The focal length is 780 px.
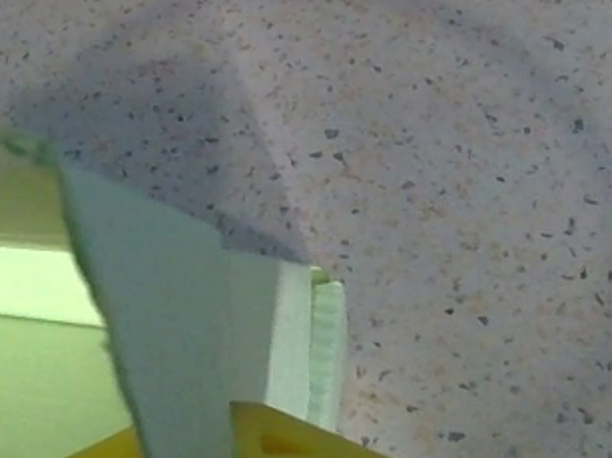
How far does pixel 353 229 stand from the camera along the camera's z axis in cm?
22.6

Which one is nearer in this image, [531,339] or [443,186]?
[531,339]

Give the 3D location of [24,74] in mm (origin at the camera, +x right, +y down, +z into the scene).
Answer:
(-101, -55, 268)

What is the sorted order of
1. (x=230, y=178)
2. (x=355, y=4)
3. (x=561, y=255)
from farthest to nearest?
(x=355, y=4)
(x=230, y=178)
(x=561, y=255)

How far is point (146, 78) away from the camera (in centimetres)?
26.2

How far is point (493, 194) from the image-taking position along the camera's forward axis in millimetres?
228

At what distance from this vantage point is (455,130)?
24.1 cm

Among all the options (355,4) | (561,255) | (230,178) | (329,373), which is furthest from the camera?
(355,4)

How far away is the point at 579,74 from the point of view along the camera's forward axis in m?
0.25

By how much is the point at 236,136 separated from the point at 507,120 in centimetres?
8.2

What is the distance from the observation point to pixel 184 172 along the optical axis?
0.790 feet

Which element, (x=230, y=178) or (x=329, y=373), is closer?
(x=329, y=373)

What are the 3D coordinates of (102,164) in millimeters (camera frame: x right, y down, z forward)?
(-65, -21, 245)

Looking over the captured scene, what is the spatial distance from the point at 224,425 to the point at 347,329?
0.13m

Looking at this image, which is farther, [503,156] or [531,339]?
[503,156]

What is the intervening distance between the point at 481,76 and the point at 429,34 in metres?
0.02

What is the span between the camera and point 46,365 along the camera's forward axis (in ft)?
0.69

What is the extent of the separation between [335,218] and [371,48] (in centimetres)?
6.6

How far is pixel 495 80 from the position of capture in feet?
0.82

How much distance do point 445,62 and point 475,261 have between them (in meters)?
0.07

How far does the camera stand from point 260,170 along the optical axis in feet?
0.79

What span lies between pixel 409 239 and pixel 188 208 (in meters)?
0.07

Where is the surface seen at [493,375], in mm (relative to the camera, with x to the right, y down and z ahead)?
(46, 36, 202)
